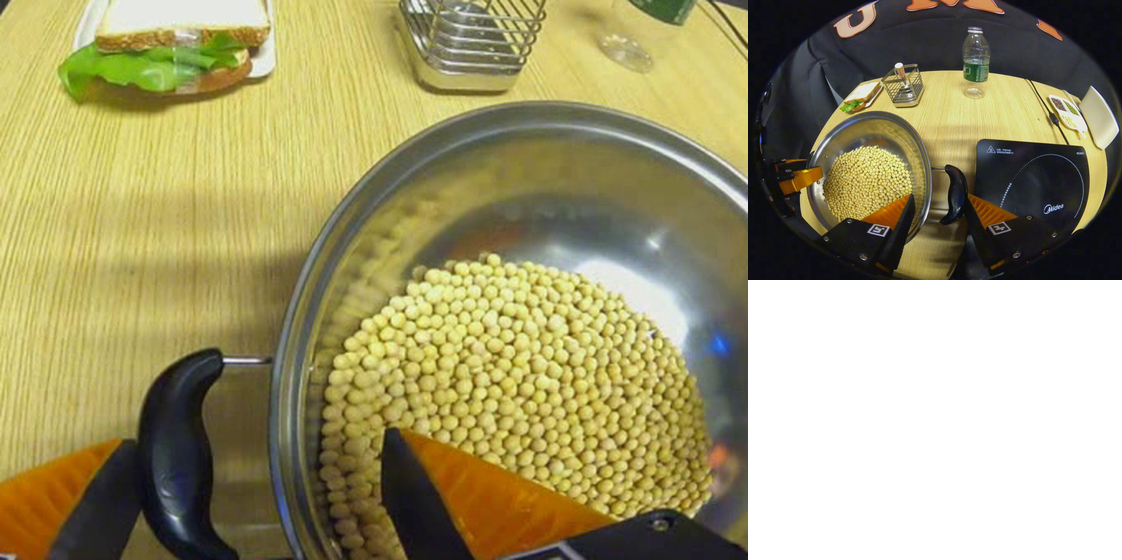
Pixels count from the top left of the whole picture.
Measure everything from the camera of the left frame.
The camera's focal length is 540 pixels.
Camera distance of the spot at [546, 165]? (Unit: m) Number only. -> 0.233
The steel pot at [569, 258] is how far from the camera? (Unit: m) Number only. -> 0.268
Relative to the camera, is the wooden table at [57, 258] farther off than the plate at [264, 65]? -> no
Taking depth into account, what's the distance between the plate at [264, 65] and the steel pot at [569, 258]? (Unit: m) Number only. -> 0.234
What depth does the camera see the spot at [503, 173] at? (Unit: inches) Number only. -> 9.0
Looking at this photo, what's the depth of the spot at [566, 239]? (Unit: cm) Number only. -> 26.5
